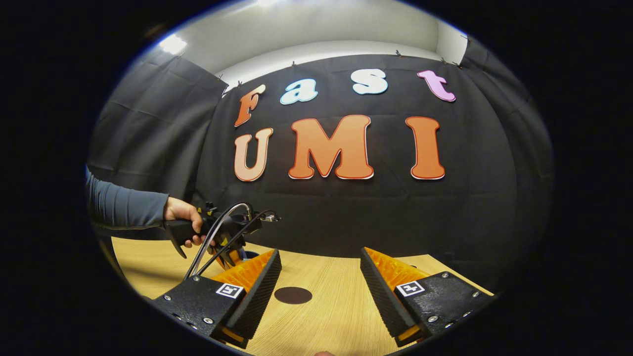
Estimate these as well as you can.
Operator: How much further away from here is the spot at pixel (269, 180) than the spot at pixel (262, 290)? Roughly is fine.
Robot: It's 677 millimeters deeper.
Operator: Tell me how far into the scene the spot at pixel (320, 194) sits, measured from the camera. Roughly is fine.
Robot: Looks like 656 millimeters.
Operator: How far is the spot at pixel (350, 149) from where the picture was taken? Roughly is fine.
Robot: Estimated at 616 millimeters.
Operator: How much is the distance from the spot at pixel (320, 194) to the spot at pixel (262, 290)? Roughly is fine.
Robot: That's roughly 579 millimeters.
